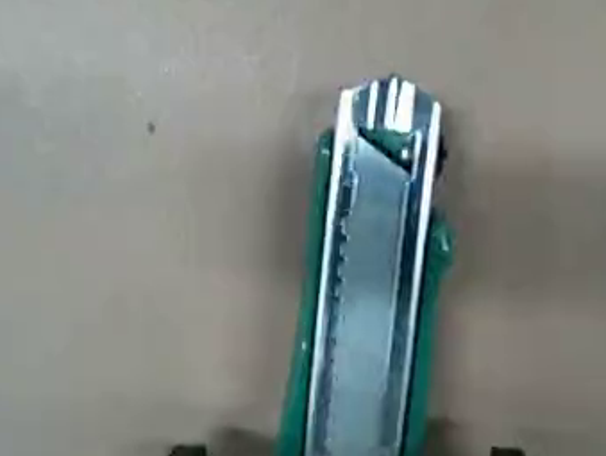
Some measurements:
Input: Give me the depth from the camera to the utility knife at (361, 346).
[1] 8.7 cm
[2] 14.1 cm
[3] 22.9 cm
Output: [2] 14.1 cm
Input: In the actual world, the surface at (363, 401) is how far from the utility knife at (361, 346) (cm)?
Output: 1.2 cm.
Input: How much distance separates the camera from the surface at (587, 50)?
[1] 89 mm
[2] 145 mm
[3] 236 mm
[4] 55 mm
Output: [2] 145 mm
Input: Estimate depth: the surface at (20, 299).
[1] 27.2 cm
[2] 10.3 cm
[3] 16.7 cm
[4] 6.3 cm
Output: [3] 16.7 cm
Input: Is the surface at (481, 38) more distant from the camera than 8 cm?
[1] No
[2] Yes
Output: [2] Yes
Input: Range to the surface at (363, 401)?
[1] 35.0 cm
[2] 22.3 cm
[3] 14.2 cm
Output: [3] 14.2 cm
